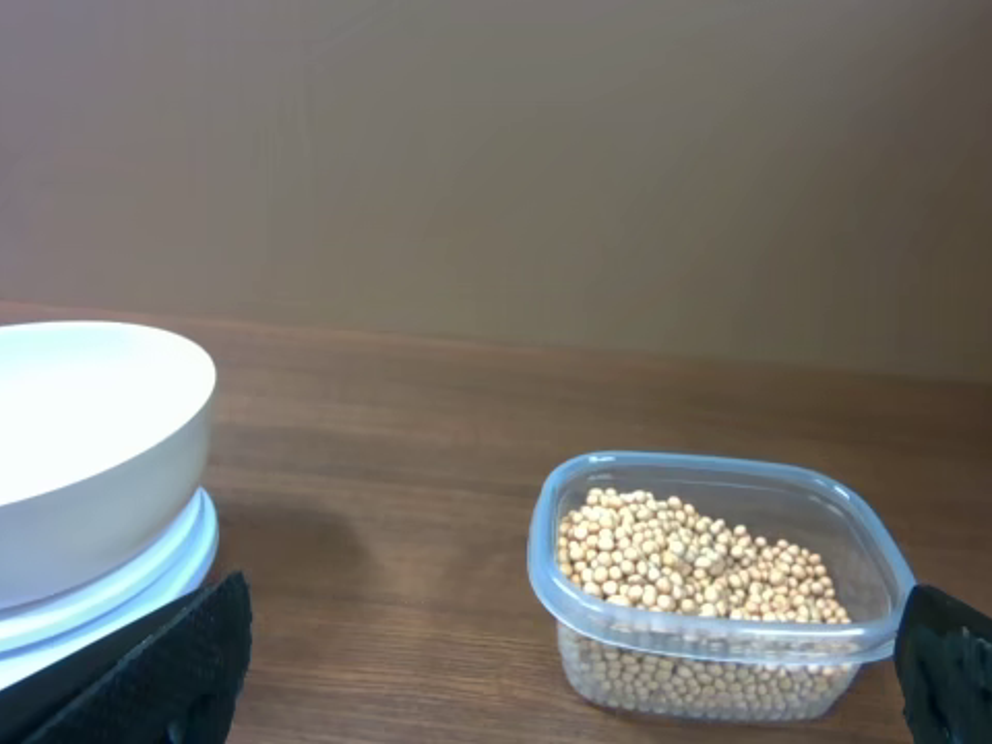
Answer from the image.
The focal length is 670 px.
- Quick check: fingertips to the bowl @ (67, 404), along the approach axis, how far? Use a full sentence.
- Moving straight along its axis, the tool tip reaches the level of the bowl @ (67, 404) after 9.5 inches.
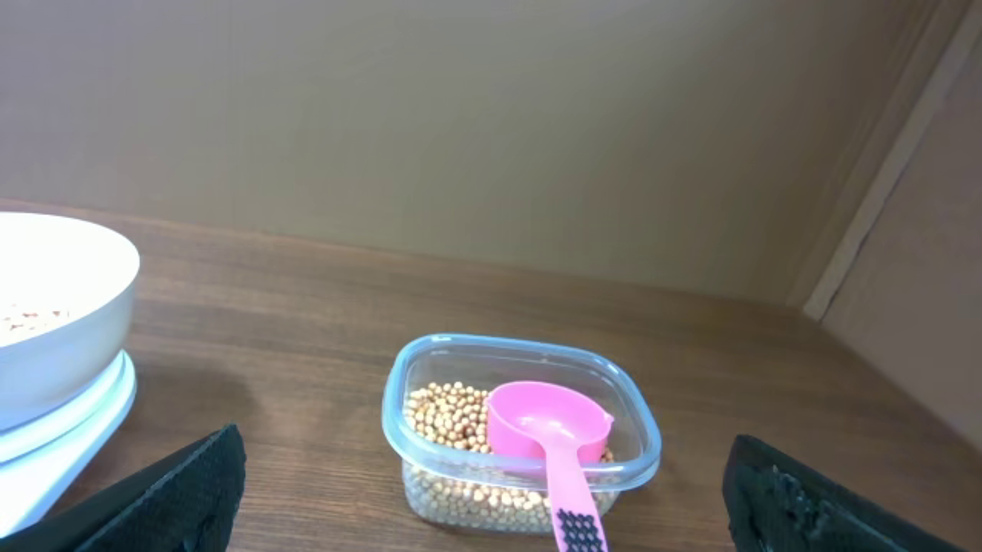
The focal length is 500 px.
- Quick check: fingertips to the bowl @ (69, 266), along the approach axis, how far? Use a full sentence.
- Moving straight along its axis, the tool tip reaches the level of the bowl @ (69, 266) after 9.0 inches.
